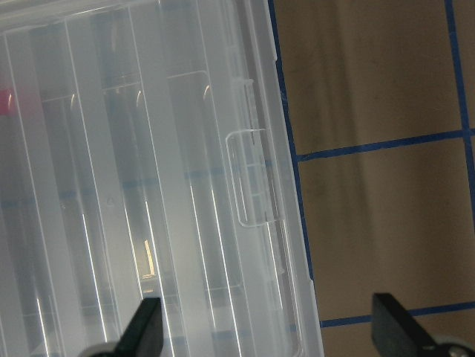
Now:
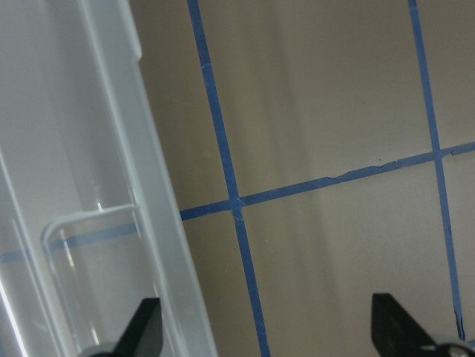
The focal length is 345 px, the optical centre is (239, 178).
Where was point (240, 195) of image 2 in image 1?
[471, 127]
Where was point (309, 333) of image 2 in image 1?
out of view
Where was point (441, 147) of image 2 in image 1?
out of view
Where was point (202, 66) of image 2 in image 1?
[450, 32]
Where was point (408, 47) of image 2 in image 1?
out of view
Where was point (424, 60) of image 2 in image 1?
out of view
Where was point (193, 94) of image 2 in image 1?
[441, 52]
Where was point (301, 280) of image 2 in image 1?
out of view
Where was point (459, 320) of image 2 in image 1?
out of view
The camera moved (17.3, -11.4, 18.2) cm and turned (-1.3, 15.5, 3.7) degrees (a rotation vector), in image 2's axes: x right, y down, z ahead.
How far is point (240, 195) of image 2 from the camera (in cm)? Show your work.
Same point in image 1: (471, 127)
Lens distortion: small
Without the rotation = (471, 127) rotated by (1.3, -15.5, -3.7) degrees = (351, 116)
Parallax in x = 351 − 240 = 111 px
Pixels from centre = 351 − 239 = 112 px
Depth = (focal length × move right − pixels from centre × move ahead) ÷ parallax = (345 × 17.3 − 112 × 18.2) ÷ 111 = (5968.5 − 2038.4) ÷ 111 = 3930.1 ÷ 111 = 35.4 cm
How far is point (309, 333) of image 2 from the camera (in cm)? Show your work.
Same point in image 1: out of view, so can't triangulate
Estimated depth ≈ 37.9 cm
